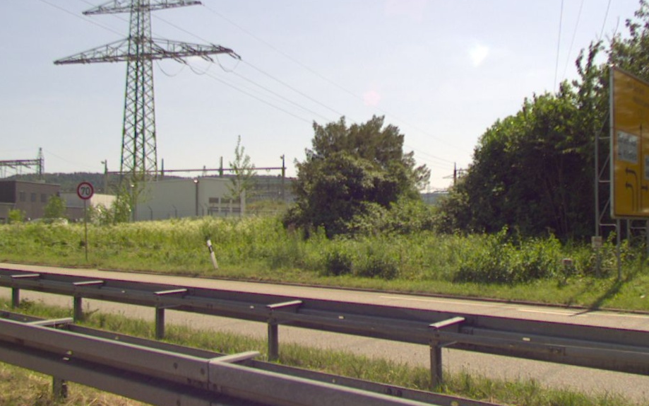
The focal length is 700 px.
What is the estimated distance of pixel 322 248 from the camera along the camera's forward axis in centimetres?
2337

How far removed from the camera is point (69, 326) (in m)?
9.49

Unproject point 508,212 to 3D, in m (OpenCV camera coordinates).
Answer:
(6.78, 0.34, 25.95)

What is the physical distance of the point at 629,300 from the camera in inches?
578

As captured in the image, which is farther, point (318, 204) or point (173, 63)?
point (173, 63)

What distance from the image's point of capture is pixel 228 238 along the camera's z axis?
32.3 m

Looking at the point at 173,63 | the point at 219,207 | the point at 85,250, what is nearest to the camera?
the point at 85,250

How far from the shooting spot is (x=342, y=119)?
1424 inches

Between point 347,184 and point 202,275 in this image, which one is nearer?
point 202,275

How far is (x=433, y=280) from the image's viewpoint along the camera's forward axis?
18.8m

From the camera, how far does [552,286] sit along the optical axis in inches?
648

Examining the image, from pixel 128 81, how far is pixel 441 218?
46.9 meters

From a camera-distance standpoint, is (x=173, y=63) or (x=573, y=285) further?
(x=173, y=63)

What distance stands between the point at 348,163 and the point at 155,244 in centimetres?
1004

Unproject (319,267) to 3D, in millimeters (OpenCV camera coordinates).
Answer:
(-148, 1882, 21324)

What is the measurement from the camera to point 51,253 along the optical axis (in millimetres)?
33457

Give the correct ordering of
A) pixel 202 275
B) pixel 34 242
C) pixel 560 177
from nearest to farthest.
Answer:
1. pixel 202 275
2. pixel 560 177
3. pixel 34 242

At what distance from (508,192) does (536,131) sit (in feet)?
9.37

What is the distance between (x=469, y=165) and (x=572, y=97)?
18.9ft

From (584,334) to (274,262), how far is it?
13.5 meters

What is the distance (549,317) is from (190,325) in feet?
21.8

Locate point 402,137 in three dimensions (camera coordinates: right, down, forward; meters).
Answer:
(4.12, -3.35, 37.01)

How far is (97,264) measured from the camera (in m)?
28.6
